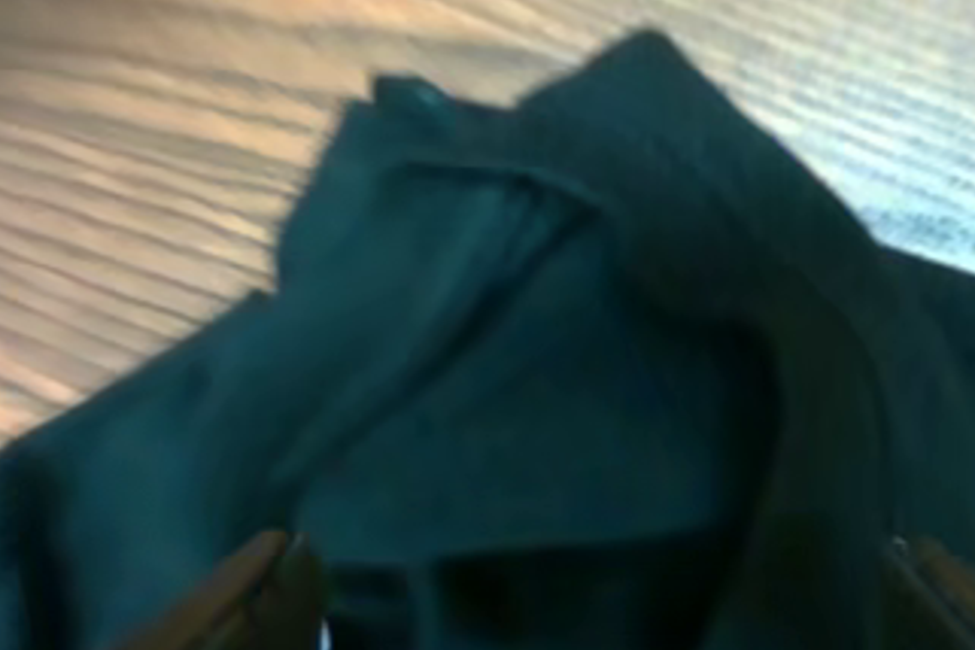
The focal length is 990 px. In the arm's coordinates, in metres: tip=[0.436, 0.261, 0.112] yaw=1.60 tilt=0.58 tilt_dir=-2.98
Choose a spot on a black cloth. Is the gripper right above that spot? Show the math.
Black cloth: pixel (596, 396)
Going straight down, the gripper lands at: (634, 483)
Error right in the picture ~ -0.008 m
Error up in the picture ~ 0.016 m
Picture right, in the arm's axes = (cos(yaw), sin(yaw)) = (cos(1.60), sin(1.60)) = (-0.029, 1.000)
Picture up, in the arm's axes = (-sin(yaw), cos(yaw)) = (-1.000, -0.029)
Move = error right * picture right + error up * picture up = -0.008 * (-0.029, 1.000) + 0.016 * (-1.000, -0.029) = (-0.016, -0.008) m
Goal = tip + move = (0.436, 0.261) + (-0.016, -0.008) = (0.420, 0.253) m
Length of the move = sqrt((-0.016)**2 + (-0.008)**2) = 0.018 m
Lined up (within 0.02 m)? 0.018 < 0.02, so yes
